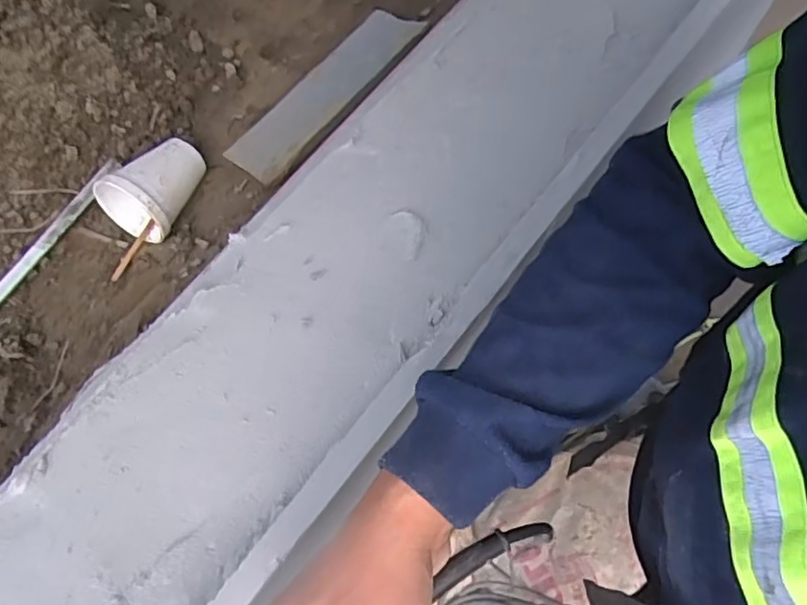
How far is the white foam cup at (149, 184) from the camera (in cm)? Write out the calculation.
Opposite edges: (194, 146), (116, 224)
Real span ~ 11.2 cm
Span in the image = sqrt((194 - 116)**2 + (224 - 146)**2) = 110 px
Focal length ~ 590 px
Distance = focal length * real span / span in the image = 590 * 11.2 / 110 = 60.1 cm
